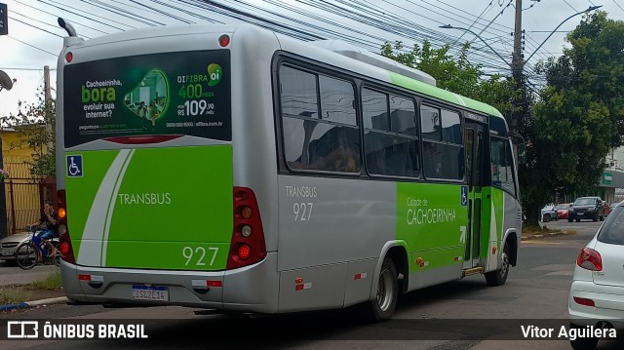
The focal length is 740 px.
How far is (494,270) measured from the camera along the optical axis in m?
13.6

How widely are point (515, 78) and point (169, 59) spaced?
2549 cm

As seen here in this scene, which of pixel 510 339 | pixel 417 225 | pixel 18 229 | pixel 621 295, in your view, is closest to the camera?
pixel 621 295

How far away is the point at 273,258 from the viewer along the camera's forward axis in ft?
23.5

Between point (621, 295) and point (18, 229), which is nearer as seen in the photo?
point (621, 295)

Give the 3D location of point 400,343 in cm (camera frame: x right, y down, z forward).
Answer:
(99, 190, 830)

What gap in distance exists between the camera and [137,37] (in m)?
7.68

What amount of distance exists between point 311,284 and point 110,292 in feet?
6.80

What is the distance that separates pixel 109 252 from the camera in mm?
7613

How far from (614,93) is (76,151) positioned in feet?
93.7

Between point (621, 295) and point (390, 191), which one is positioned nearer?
point (621, 295)

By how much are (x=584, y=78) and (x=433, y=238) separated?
23.3 metres

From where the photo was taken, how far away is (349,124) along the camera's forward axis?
868 centimetres

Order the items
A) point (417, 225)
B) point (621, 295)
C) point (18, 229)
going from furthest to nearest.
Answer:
point (18, 229) > point (417, 225) > point (621, 295)

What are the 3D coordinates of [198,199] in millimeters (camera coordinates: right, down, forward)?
(-1113, 239, 7223)

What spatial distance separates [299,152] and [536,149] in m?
26.2

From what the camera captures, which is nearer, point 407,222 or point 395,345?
point 395,345

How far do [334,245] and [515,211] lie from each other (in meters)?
7.20

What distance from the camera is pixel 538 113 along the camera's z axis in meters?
31.3

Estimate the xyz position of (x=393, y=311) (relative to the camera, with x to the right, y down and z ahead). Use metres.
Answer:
(1.08, 1.82, 9.82)

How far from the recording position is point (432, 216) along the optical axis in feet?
35.7

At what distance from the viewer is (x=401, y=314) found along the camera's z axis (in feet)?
34.4

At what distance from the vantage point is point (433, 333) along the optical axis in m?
8.98
